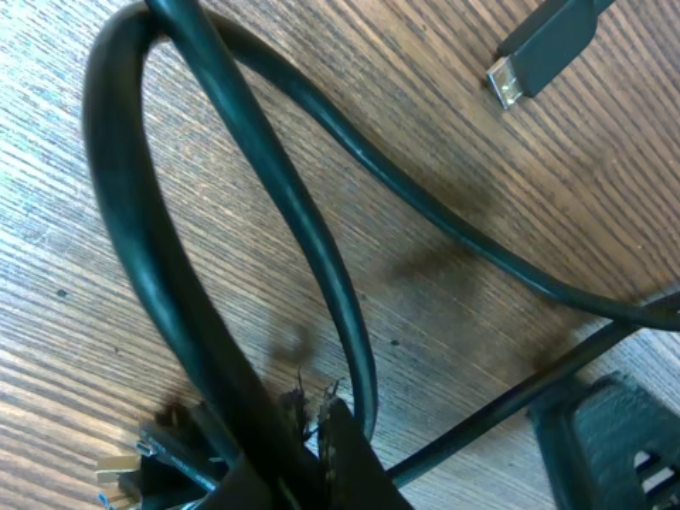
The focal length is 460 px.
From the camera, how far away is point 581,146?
0.13 m

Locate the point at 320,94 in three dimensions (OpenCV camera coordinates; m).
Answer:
(-0.005, -0.038, 0.108)

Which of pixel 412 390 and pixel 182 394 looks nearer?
pixel 182 394

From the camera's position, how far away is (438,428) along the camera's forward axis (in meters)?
0.18

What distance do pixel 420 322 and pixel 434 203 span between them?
0.138 feet

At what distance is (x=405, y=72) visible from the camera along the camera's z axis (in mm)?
112

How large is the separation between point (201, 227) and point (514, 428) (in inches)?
5.76

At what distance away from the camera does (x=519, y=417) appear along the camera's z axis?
0.18 m

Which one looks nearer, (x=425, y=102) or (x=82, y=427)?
(x=425, y=102)

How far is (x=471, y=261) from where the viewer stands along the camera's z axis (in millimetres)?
142

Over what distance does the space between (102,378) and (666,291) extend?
191mm

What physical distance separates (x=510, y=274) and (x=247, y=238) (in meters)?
0.08

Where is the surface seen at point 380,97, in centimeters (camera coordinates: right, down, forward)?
(1.0, -3.9, 11.3)

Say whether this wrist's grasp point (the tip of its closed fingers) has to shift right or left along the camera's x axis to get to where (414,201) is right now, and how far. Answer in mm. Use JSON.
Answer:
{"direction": "right", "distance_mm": 26}

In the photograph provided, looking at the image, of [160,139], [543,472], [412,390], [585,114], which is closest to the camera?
[160,139]

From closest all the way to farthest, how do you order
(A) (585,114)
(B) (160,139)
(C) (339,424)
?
(C) (339,424) < (B) (160,139) < (A) (585,114)

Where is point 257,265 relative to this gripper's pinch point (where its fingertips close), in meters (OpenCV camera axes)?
(-0.017, -0.031, 0.033)

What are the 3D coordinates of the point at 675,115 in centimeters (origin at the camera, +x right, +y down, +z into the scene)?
(9.4, -3.9, 13.3)

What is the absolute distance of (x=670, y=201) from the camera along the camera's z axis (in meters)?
0.15

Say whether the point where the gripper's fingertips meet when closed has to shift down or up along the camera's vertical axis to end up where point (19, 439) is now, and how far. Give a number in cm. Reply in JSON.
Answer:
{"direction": "down", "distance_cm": 2.5}

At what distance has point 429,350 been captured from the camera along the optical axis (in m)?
0.16

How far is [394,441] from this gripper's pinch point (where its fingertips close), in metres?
0.09

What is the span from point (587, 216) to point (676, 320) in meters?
0.06

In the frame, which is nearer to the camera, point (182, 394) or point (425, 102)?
point (425, 102)

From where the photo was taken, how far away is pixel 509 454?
19.3cm

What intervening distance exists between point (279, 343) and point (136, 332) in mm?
42

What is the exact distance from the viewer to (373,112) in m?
0.12
